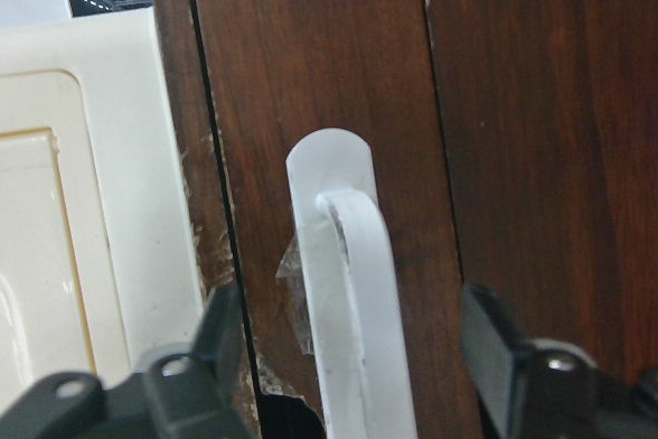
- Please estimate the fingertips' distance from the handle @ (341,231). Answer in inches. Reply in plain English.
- Around 0.9 inches, I'd say.
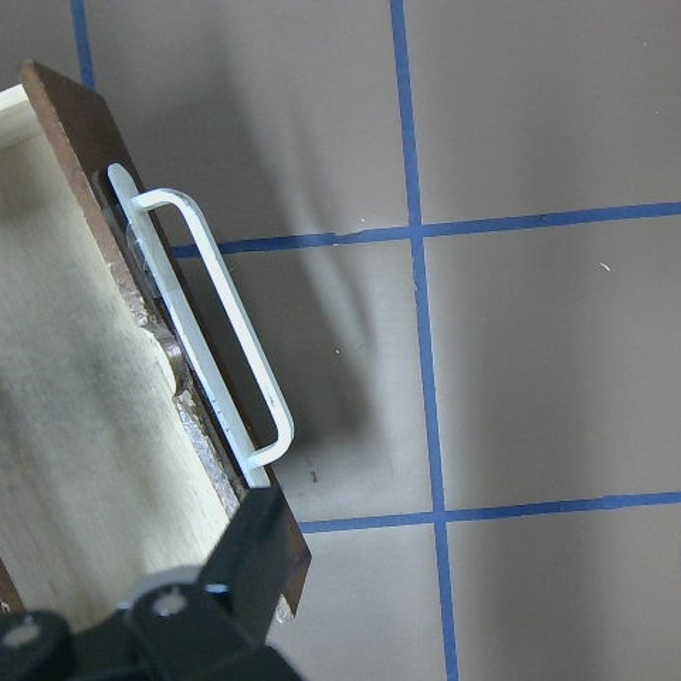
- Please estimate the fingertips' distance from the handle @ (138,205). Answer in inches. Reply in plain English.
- Around 11.5 inches, I'd say.
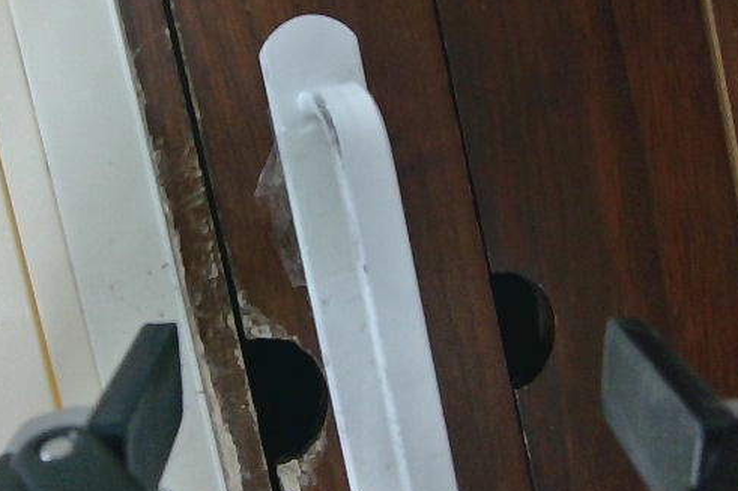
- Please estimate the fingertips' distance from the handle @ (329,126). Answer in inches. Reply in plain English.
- Around 1.9 inches, I'd say.
